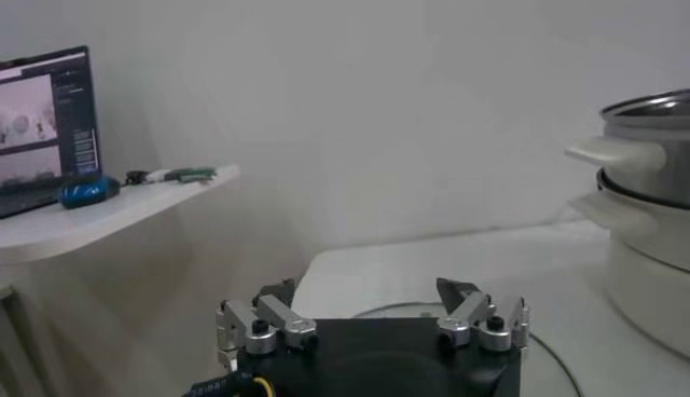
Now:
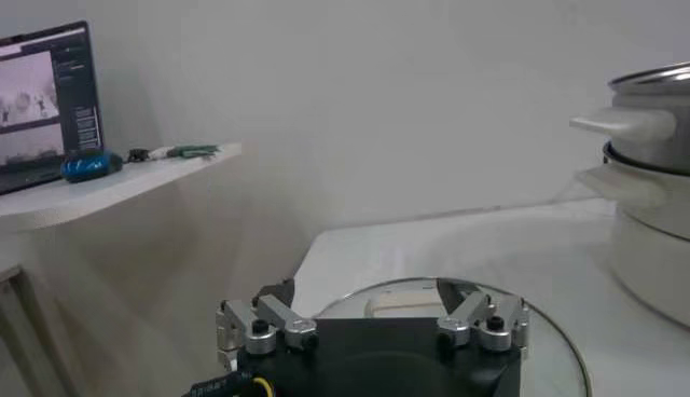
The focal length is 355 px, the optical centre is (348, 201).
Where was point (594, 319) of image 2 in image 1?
[592, 347]
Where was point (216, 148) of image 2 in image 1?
[213, 172]
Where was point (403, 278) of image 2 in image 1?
[401, 302]
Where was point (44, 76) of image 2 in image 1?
[44, 99]
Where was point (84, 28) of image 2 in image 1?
[85, 53]
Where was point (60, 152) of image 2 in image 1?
[57, 174]
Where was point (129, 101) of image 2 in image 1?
[128, 123]
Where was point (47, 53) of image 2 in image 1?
[48, 76]
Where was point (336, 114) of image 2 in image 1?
[334, 136]
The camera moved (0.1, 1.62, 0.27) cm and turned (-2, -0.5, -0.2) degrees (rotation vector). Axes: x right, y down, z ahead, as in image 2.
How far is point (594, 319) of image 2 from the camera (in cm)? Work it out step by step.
In image 1: (592, 347)
Lens distortion: small
With the camera's turn undone = (592, 347) rotated by (2, 0.5, 0.2) degrees = (593, 334)
Parallax in y = 334 - 319 = 15 px
Pixels from centre = 334 - 201 = 133 px
Depth = (focal length · move down - pixels from centre · move ahead) / parallax = (355 · 1.62 - 133 · 0.27) / 15 = (575.1 - 35.91) / 15 = 539.19 / 15 = 35.9 cm
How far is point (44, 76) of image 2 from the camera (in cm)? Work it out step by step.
In image 1: (44, 99)
Lens distortion: small
With the camera's turn undone = (44, 99) rotated by (2, 0.5, 0.2) degrees = (46, 85)
Parallax in y = 85 - 76 = 9 px, too small to triangulate
Depth by eye ≈ 64.4 cm
